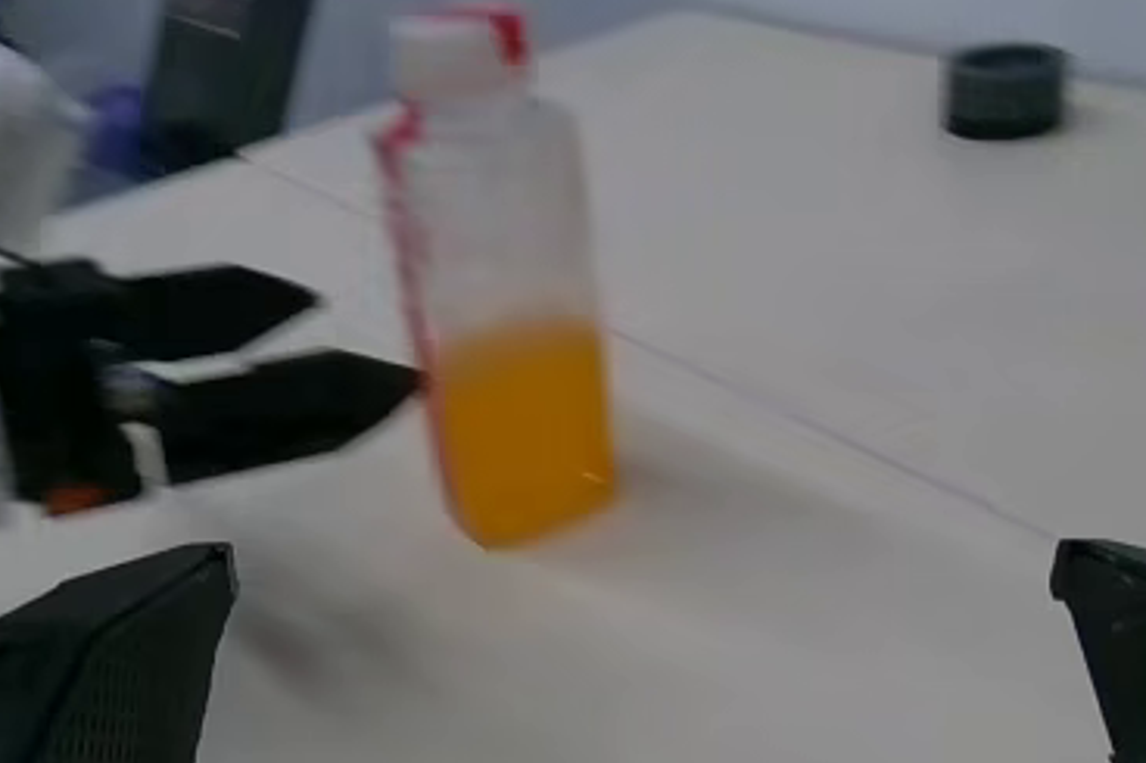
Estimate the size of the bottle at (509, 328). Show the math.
True size ≈ 14.9 cm
Edge pixels: (452, 11), (547, 532)
Size in the image = √((547 - 452)² + (532 - 11)²) = 530 px
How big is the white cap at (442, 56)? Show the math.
True size ≈ 3.3 cm
Edge pixels: (395, 62), (518, 47)
Size in the image = √((518 - 395)² + (62 - 47)²) = 124 px
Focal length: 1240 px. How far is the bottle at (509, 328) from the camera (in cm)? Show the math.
Distance = focal length × true size / size in the image = 1240 × 14.9 / 530 = 34.9 cm
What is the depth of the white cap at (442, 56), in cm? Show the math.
Distance = focal length × true size / size in the image = 1240 × 3.3 / 124 = 33.0 cm
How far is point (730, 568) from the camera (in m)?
0.36
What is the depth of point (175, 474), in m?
0.32
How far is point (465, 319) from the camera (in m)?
0.33
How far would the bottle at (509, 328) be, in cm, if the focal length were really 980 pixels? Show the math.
Distance = focal length × true size / size in the image = 980 × 14.9 / 530 = 27.6 cm
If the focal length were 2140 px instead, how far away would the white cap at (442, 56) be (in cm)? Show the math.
Distance = focal length × true size / size in the image = 2140 × 3.3 / 124 = 57.0 cm
